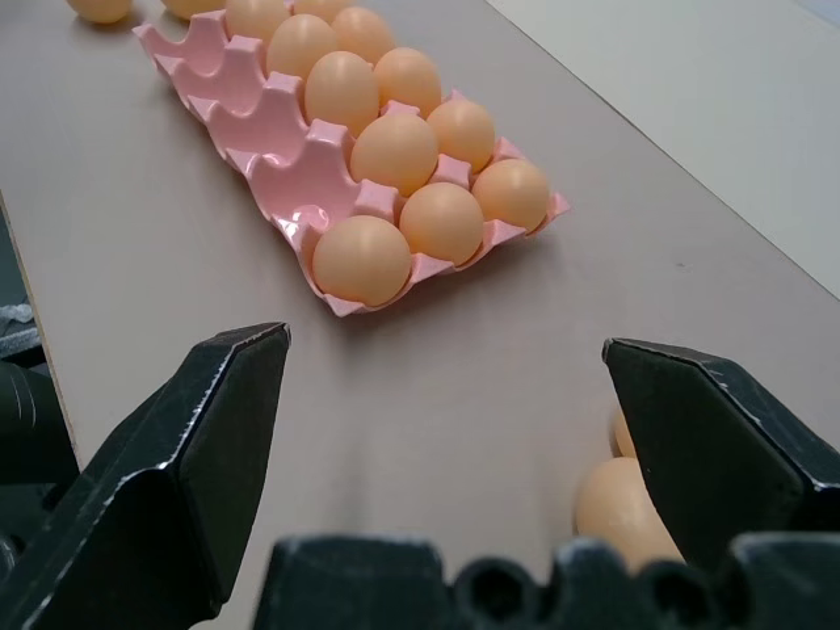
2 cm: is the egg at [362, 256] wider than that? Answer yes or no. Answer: Yes.
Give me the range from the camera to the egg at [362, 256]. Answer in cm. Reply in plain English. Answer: Looking through the camera, the egg at [362, 256] is about 20.3 cm away.
